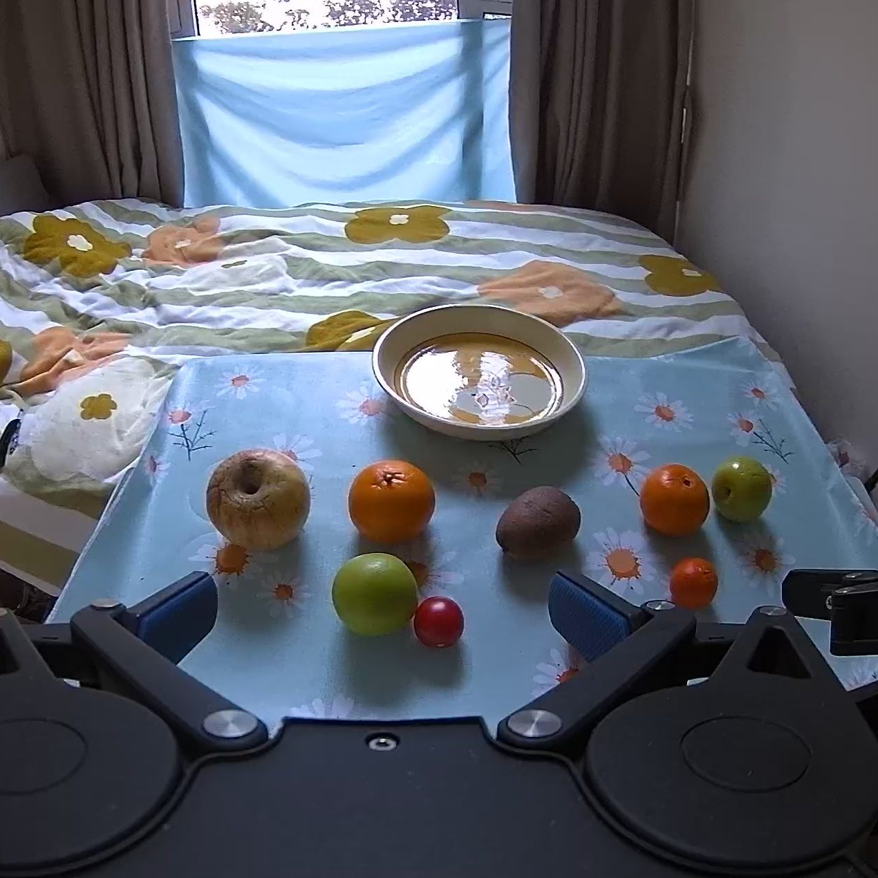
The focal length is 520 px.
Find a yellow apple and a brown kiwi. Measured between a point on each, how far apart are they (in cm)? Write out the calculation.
Yellow apple: at (258, 500), depth ≈ 33.0 cm
Brown kiwi: at (538, 520), depth ≈ 33.2 cm
Offset across the image ≈ 18.6 cm
Depth offset = 33.2 - 33.0 = 0.2 cm
Straight-line distance = sqrt(offset across the image^2 + depth offset^2) = sqrt(18.6^2 + 0.2^2) = 18.6 cm
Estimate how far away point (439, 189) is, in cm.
157.2
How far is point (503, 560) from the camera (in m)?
0.35
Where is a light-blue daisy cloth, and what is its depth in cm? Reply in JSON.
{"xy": [702, 402], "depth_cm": 46.0}
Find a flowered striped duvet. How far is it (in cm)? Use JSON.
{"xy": [281, 277], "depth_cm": 106.8}
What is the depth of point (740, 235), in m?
1.02
